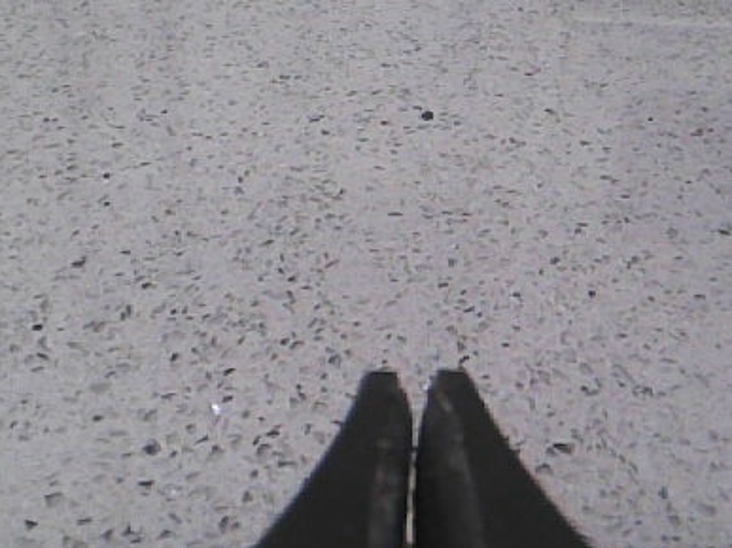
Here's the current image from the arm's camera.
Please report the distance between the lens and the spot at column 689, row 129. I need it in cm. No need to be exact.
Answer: 26 cm
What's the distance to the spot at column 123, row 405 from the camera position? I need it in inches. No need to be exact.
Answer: 7 in
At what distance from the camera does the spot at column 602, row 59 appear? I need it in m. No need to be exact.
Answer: 0.29 m
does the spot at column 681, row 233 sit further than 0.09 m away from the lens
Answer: yes
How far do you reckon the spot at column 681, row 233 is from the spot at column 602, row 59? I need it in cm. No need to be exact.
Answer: 9 cm
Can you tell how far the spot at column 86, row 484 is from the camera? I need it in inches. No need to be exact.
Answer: 6 in
